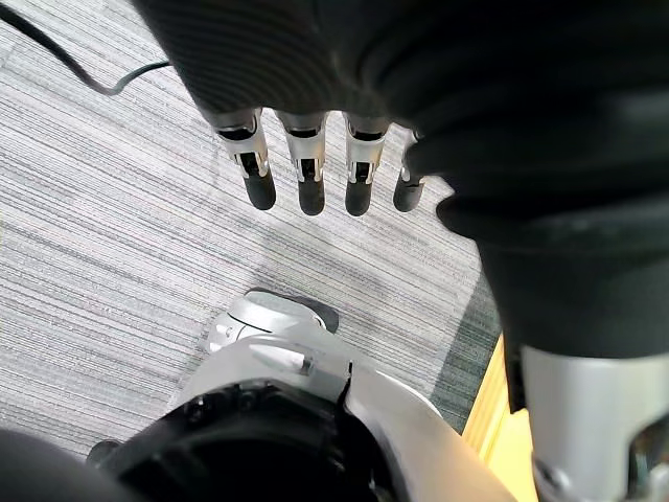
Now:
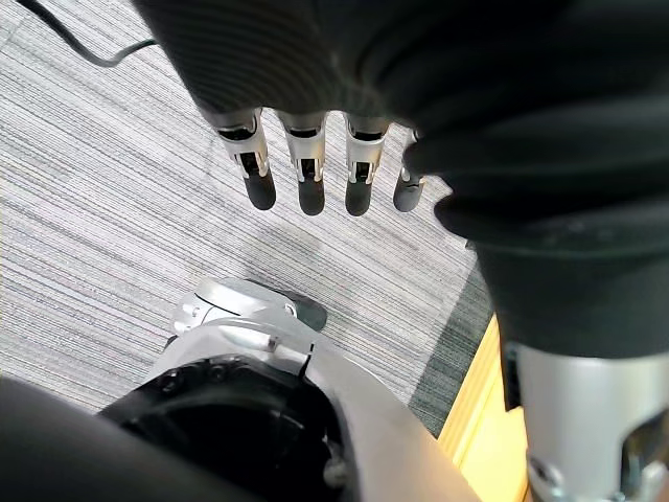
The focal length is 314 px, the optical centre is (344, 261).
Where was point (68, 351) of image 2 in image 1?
[86, 371]
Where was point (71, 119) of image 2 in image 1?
[70, 141]
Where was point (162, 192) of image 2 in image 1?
[165, 207]
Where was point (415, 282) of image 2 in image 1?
[427, 278]
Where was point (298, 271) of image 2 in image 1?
[306, 275]
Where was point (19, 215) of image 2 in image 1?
[28, 241]
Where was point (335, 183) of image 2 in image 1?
[337, 183]
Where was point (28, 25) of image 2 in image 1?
[20, 50]
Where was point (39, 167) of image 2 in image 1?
[43, 192]
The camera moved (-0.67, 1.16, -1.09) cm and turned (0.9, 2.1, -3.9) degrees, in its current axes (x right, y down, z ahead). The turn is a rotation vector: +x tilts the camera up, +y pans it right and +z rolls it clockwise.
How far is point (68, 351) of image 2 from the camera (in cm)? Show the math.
Same point in image 1: (86, 371)
Lens distortion: small
Corrected for the turn = (86, 371) rotated by (-0.9, -2.1, 3.9) degrees = (57, 361)
Shift in x = 57 − 68 = -11 px
Pixels from centre = 57 − 344 = -287 px
Depth = (focal length × move right − pixels from centre × move ahead) / shift = (314 × (-0.67) − (-287) × (-1.09)) / (-11) = (-210.38 − 312.83) / (-11) = -523.21 / (-11) = 47.6 cm
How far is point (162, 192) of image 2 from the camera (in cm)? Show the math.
Same point in image 1: (165, 207)
Lens distortion: small
Corrected for the turn = (165, 207) rotated by (-0.9, -2.1, 3.9) degrees = (154, 198)
Shift in x = 154 − 162 = -8 px, too small to triangulate
Depth by eye ≈ 52.6 cm
